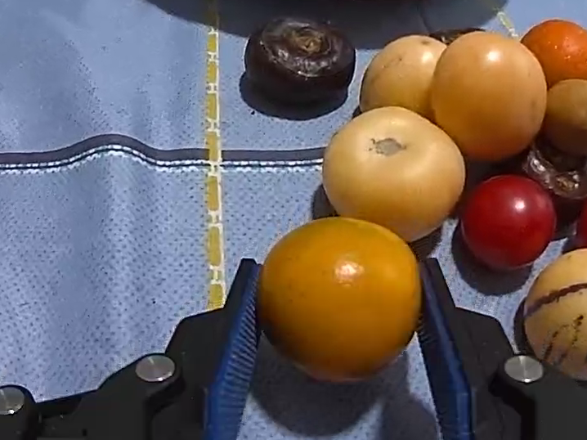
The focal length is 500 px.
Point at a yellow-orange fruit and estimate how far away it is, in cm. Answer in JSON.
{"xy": [341, 297], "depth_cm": 9.5}
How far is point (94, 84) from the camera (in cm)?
18.9
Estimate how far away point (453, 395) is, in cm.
7.7
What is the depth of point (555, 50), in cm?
18.9
